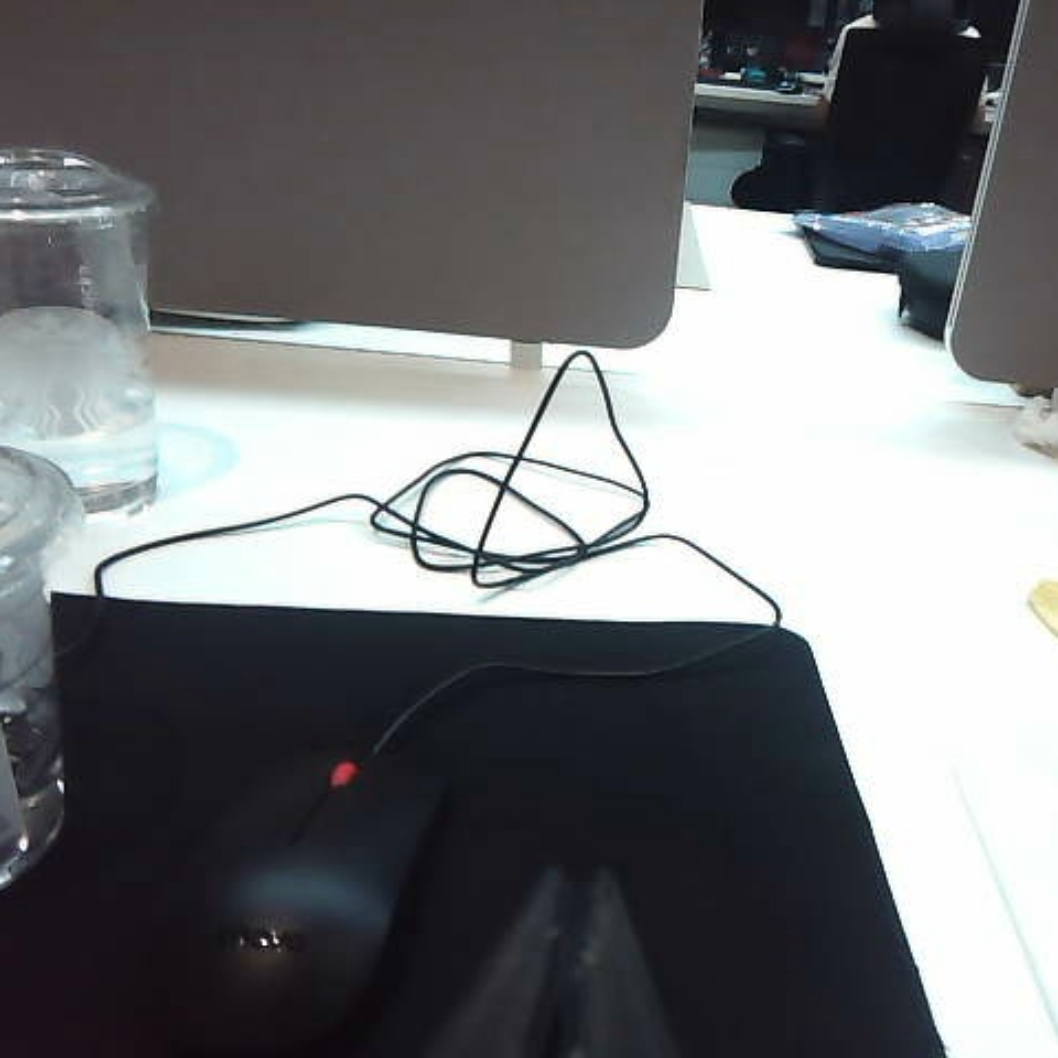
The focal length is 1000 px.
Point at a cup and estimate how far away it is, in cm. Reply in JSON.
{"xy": [18, 505], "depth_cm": 25.4}
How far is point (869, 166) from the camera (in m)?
2.942
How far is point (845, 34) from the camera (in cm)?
281.8
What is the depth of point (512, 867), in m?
0.303
